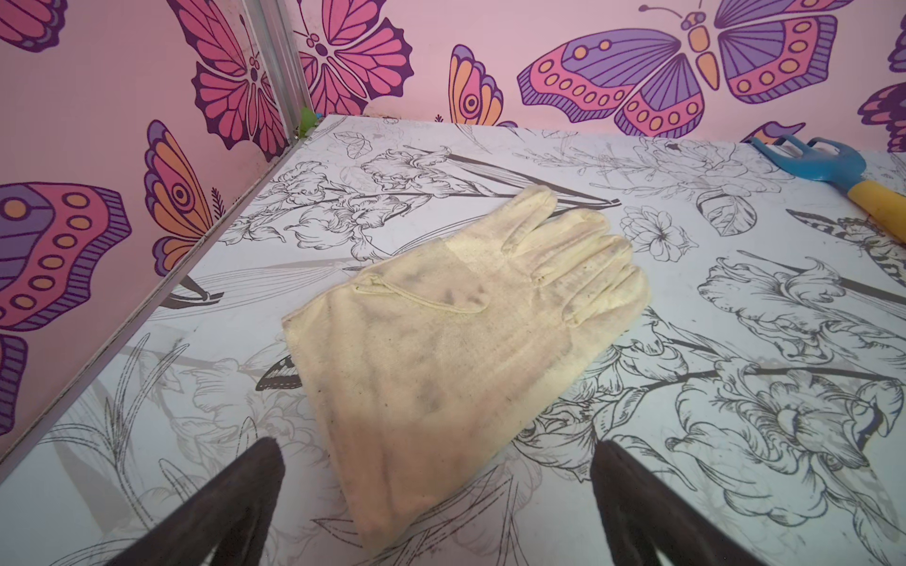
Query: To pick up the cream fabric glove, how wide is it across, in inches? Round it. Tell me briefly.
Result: 5 inches
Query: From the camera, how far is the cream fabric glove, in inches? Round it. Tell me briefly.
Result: Close to 7 inches.
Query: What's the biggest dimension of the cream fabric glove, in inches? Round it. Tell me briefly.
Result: Probably 9 inches.
